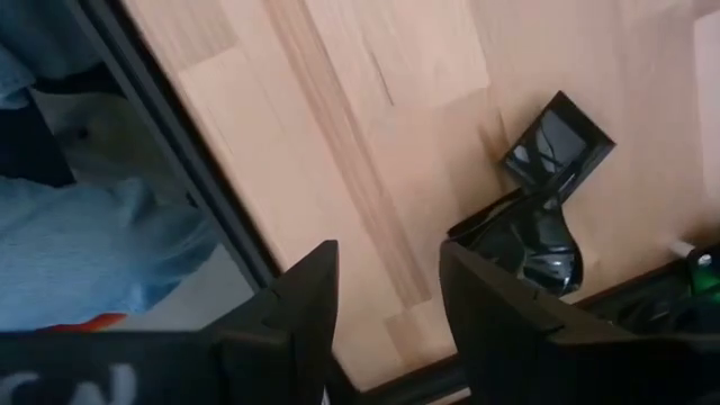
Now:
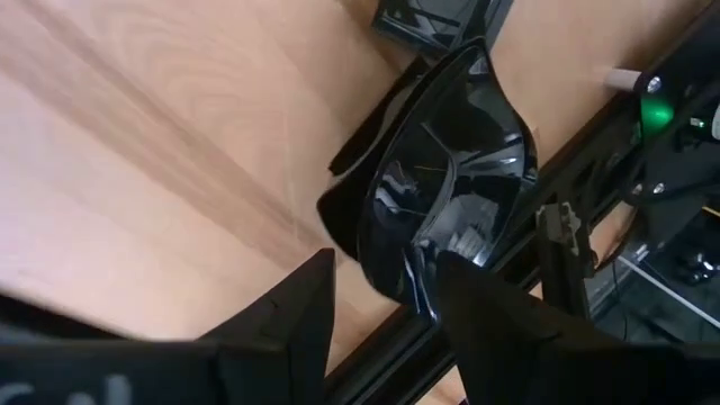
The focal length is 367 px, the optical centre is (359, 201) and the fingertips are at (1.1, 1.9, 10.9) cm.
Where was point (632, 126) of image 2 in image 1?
[683, 286]
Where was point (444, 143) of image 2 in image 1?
[522, 240]
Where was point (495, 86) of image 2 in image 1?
[560, 219]
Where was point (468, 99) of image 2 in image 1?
[540, 220]
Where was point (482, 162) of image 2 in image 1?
[537, 258]
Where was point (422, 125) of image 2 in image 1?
[511, 225]
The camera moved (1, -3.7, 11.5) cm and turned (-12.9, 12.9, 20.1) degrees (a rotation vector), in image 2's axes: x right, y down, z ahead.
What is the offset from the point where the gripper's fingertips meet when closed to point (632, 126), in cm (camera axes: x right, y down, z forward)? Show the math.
Match in image 1: (683, 286)
Lens distortion: small
With the camera's turn undone = (683, 286) rotated by (12.9, -12.9, -20.1) degrees = (555, 111)
Parallax in x = 555 - 632 = -77 px
Pixels from centre = 555 - 359 = 196 px
Depth = (focal length × move right - pixels from centre × move ahead) / parallax = (367 × 1 - 196 × 11.5) / (-77) = (367 - 2254) / (-77) = -1887 / (-77) = 24.5 cm
Right of the camera ≈ 18.5 cm
Down from the camera ≈ -5.0 cm
From the fingertips = (right, down, depth) - fingertips = (18.5, -5.0, 24.5) - (1.1, 1.9, 10.9) = (17.4, -6.9, 13.6) cm
Between the fingers? no
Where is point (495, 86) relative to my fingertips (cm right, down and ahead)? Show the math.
Match in image 1: (560, 219)
Lens distortion: small
With the camera's turn undone = (560, 219) rotated by (12.9, -12.9, -20.1) degrees = (449, 86)
Parallax in x = 449 - 495 = -46 px
Pixels from centre = 449 - 359 = 90 px
Depth = (focal length × move right - pixels from centre × move ahead) / parallax = (367 × 1 - 90 × 11.5) / (-46) = (367 - 1035) / (-46) = -668 / (-46) = 14.5 cm
Right of the camera = (x - centre x) × depth / focal length = (495 - 359) × 14.5 / 367 = 5.4 cm
Down from the camera = (y - centre y) × depth / focal length = (86 - 201) × 14.5 / 367 = -4.5 cm
From the fingertips = (right, down, depth) - fingertips = (5.4, -4.5, 14.5) - (1.1, 1.9, 10.9) = (4.3, -6.4, 3.6) cm
Between the fingers? no
